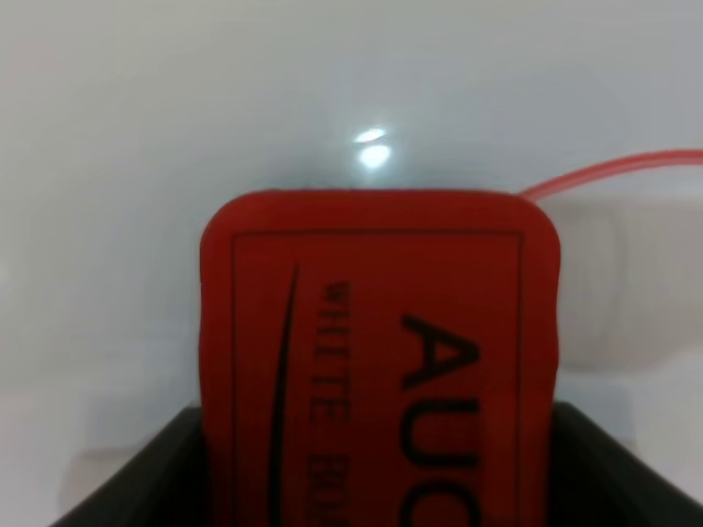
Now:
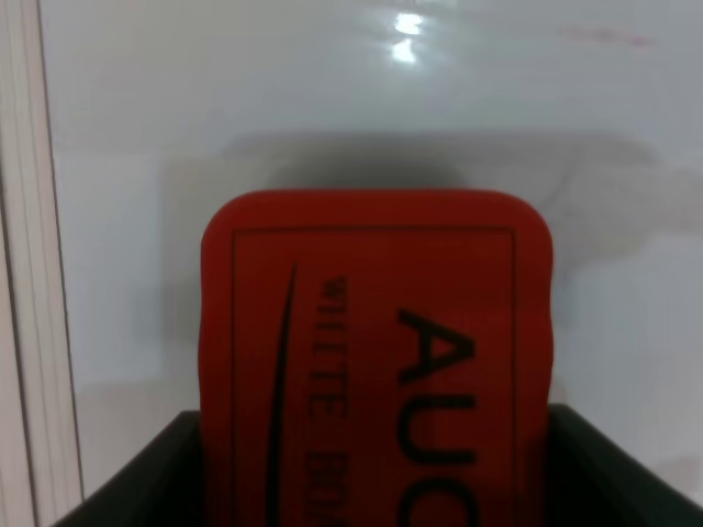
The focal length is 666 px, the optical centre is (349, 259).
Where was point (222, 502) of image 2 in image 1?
moved
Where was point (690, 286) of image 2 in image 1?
out of view
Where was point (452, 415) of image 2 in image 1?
moved
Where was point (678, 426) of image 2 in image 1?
out of view
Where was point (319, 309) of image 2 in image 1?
moved
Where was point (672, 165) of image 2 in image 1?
out of view
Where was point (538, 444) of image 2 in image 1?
moved
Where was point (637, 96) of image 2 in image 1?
out of view
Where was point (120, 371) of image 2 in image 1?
out of view
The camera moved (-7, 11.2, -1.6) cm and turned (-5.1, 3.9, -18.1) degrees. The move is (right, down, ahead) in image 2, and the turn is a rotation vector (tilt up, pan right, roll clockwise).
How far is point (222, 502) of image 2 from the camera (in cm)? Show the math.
Match in image 1: it moved, so can't triangulate
Depth by eye ≈ 9.9 cm
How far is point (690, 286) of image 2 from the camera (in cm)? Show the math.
Match in image 1: out of view, so can't triangulate
Depth by eye ≈ 13.9 cm
